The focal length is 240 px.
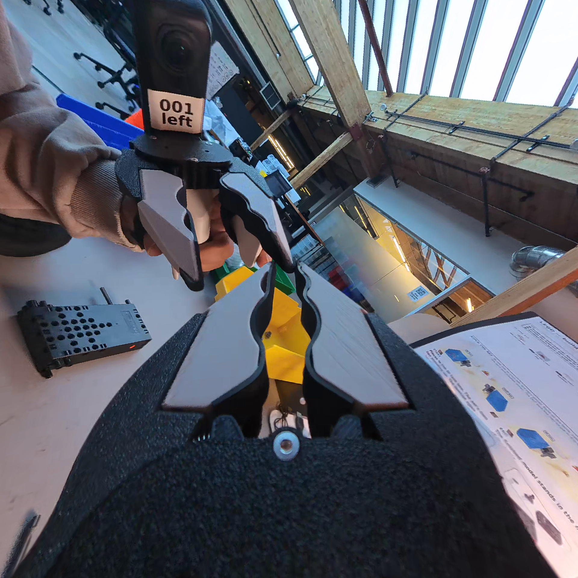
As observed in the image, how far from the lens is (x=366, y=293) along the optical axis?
478.8 centimetres

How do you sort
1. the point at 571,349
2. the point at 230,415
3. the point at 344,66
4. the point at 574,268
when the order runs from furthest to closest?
1. the point at 344,66
2. the point at 574,268
3. the point at 571,349
4. the point at 230,415

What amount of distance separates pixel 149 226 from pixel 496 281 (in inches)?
178.59

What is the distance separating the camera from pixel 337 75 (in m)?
4.694

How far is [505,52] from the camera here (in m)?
3.393

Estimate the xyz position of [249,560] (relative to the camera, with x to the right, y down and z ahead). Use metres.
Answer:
(-0.006, 0.042, 0.038)

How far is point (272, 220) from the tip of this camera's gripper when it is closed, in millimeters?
33

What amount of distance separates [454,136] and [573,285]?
8.470 ft

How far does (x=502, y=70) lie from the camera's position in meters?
3.418

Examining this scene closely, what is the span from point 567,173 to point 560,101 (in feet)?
4.320

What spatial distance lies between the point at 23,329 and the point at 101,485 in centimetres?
27.6

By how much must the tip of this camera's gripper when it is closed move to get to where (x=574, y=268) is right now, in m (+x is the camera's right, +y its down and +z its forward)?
(2.387, -0.158, 1.874)

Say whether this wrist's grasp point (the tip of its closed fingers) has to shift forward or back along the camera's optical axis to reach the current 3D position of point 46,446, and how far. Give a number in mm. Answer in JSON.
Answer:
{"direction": "forward", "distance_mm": 42}

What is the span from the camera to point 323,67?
14.914 feet

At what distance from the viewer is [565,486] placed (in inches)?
11.36

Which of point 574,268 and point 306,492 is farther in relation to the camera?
point 574,268

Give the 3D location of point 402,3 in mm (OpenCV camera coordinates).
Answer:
(2190, -5493, 4660)

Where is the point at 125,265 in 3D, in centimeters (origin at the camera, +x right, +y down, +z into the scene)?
(-26.6, -3.8, 39.4)

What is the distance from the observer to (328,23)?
421.0cm

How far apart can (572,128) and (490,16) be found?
7.320ft

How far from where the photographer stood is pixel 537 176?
8.715 feet

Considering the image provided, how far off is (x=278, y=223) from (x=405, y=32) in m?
7.053

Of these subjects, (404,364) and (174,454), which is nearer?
(174,454)

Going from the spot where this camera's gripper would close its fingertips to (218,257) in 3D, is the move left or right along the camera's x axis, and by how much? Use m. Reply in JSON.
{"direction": "left", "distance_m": 0.068}

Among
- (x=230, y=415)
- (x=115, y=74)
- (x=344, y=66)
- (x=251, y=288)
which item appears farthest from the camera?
(x=344, y=66)

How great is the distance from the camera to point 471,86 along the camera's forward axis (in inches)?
155.44

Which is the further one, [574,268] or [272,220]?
[574,268]
